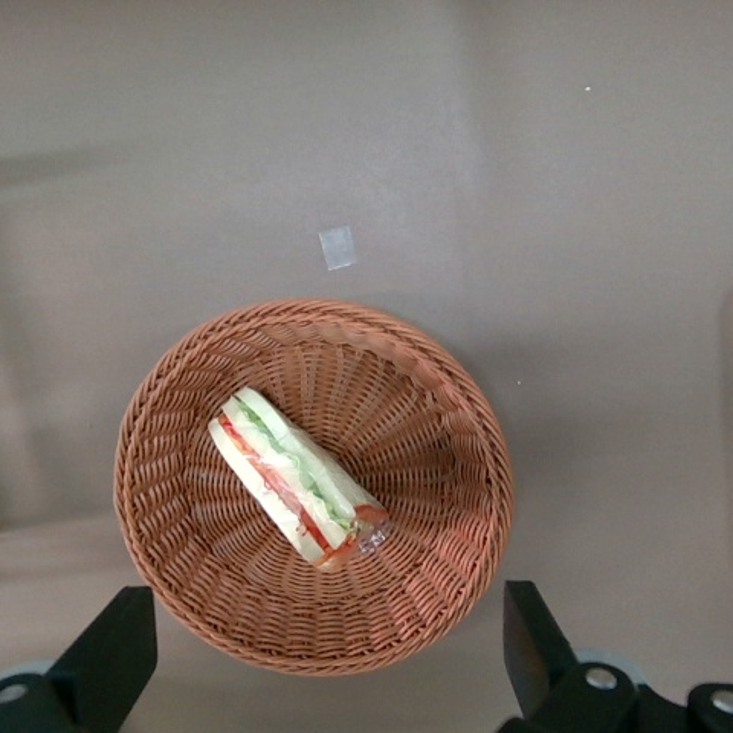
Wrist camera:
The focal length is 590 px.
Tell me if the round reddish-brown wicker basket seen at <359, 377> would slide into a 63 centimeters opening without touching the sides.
Yes.

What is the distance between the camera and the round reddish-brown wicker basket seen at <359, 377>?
0.464 meters.

